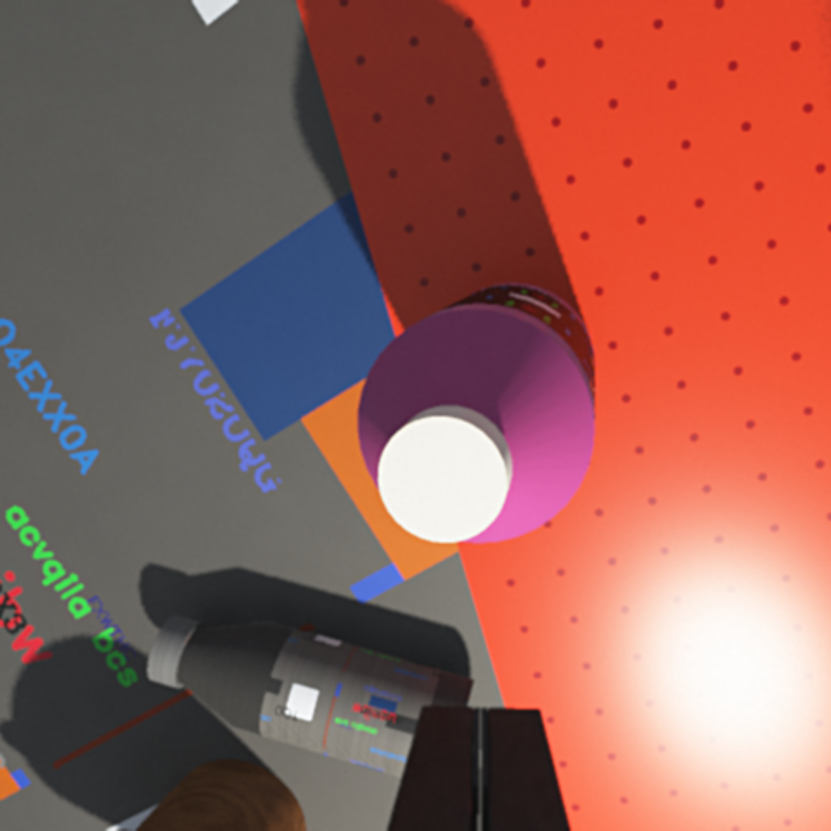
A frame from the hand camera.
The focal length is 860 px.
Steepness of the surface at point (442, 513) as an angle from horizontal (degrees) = 0
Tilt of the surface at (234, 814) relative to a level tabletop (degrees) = 85
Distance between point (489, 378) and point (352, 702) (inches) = 7.9
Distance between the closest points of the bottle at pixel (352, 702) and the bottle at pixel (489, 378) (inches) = 4.1
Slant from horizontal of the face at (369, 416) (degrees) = 58
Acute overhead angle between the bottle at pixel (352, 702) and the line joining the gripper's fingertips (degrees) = 12
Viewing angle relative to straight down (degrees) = 17
